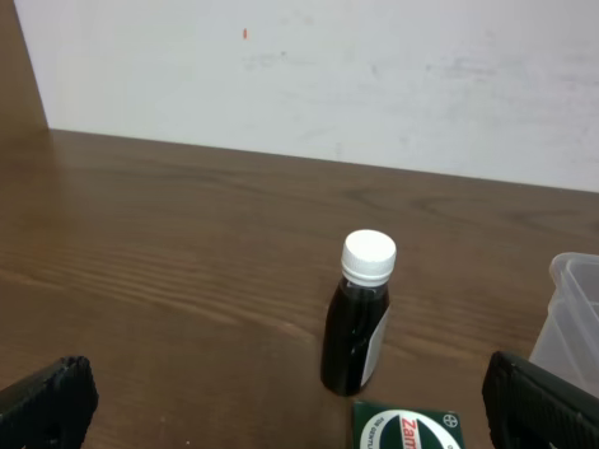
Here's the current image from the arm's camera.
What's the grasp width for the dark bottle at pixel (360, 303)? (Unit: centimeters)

3.4

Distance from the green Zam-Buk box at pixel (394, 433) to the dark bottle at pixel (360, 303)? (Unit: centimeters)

7.3

